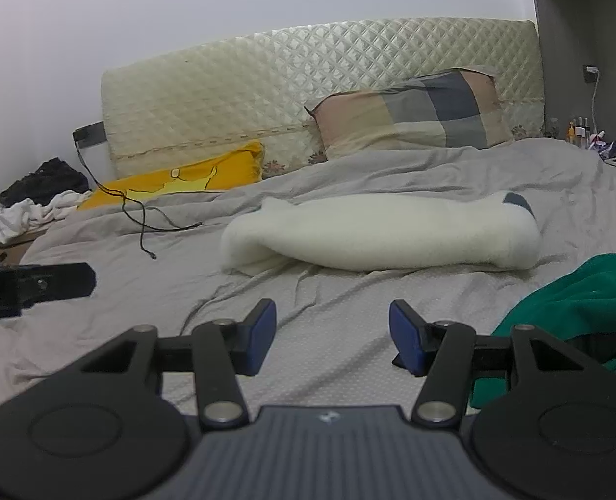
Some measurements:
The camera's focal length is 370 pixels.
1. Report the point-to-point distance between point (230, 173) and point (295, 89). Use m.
roughly 0.404 metres
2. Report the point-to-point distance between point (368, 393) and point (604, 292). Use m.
roughly 0.258 metres
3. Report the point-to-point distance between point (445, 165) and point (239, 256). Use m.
roughly 0.601 metres
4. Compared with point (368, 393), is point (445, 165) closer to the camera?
nope
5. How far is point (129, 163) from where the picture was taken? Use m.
roughly 1.222 metres
